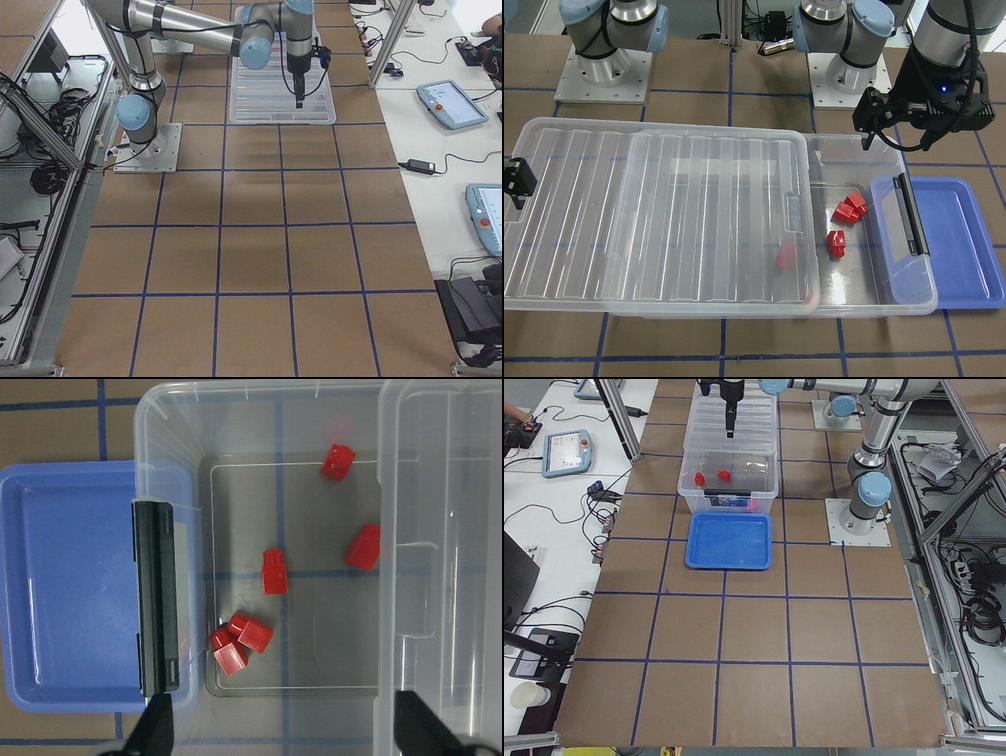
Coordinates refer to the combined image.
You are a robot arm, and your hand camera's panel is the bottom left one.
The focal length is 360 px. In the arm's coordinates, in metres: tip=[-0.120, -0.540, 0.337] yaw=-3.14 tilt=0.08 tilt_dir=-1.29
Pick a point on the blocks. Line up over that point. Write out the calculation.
Blocks: pixel (274, 572)
Spot straight below the gripper: (269, 602)
Error right in the image ~ 0.006 m
Error up in the image ~ 0.044 m
Image right, in the arm's axes = (cos(yaw), sin(yaw)) = (cos(-3.14), sin(-3.14)) = (-1.000, -0.002)
Image up, in the arm's axes = (-sin(yaw), cos(yaw)) = (0.002, -1.000)
Move = error right * image right + error up * image up = 0.006 * (-1.000, -0.002) + 0.044 * (0.002, -1.000) = (-0.006, -0.044) m
Goal = tip + move = (-0.120, -0.540) + (-0.006, -0.044) = (-0.126, -0.584) m
Distance to move = sqrt((-0.006)**2 + (-0.044)**2) = 0.044 m
Lined up before the move (within 0.02 m)? 0.044 >= 0.02, so no
